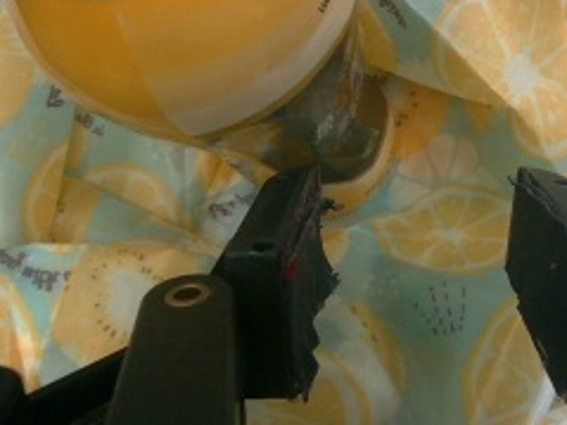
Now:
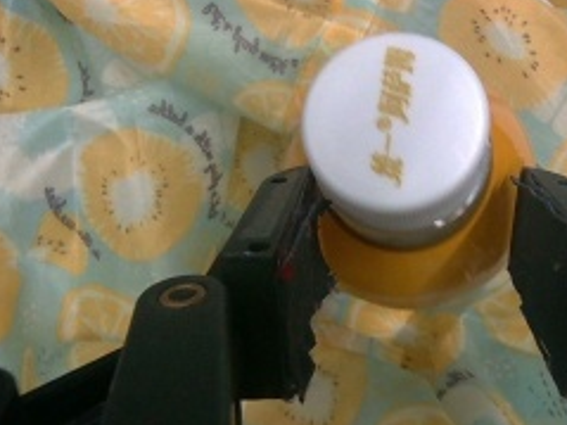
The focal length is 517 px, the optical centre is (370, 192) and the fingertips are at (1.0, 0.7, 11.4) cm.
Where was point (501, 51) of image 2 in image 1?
out of view
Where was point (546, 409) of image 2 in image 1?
[430, 327]
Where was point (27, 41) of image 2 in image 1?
out of view
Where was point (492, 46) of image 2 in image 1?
out of view
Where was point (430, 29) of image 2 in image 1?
out of view
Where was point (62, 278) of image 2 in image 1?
out of view
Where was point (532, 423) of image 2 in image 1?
[415, 344]
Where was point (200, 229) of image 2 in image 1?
[35, 116]
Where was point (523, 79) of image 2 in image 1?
out of view
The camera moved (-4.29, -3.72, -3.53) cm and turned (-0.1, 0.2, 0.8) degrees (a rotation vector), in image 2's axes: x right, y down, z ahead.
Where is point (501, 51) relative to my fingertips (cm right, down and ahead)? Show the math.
In image 1: out of view, so can't triangulate
Depth by eye ≈ 17.4 cm
Right of the camera = (x − centre x) × depth / focal length = (501 − 370) × 17.4 / 517 = 4.4 cm
Down from the camera = (y − centre y) × depth / focal length = (51 − 192) × 17.4 / 517 = -4.7 cm
From the fingertips = (right, down, depth) − fingertips = (4.4, -4.7, 17.4) − (1.0, 0.7, 11.4) = (3.4, -5.4, 6.0) cm
Would the fingertips close on that exact spot? no
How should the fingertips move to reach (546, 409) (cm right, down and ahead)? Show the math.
In image 1: (430, 327)
Lens distortion: small
With the camera's turn undone = (430, 327) rotated by (0.1, -0.2, -0.8) degrees = (430, 325)
Disparity in x = 430 − 546 = -116 px
Pixels from centre = 430 − 370 = 60 px
Depth = (focal length × move right − pixels from centre × move ahead) / disparity = (517 × (-4.29) − 60 × (-3.53)) / (-116) = (-2217.93 − (-211.8)) / (-116) = -2006.13 / (-116) = 17.3 cm
Right of the camera = (x − centre x) × depth / focal length = (546 − 370) × 17.3 / 517 = 5.9 cm
Down from the camera = (y − centre y) × depth / focal length = (409 − 192) × 17.3 / 517 = 7.3 cm
From the fingertips = (right, down, depth) − fingertips = (5.9, 7.3, 17.3) − (1.0, 0.7, 11.4) = (4.9, 6.6, 5.9) cm
Would the fingertips close on that exact spot? no
